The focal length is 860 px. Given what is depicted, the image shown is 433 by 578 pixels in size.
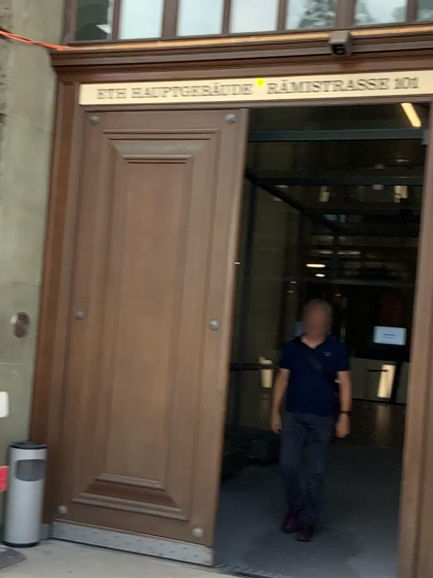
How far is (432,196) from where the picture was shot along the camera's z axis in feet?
16.4

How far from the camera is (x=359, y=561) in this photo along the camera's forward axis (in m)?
4.94

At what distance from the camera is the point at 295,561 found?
493 cm

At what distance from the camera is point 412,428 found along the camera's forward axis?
15.7 ft
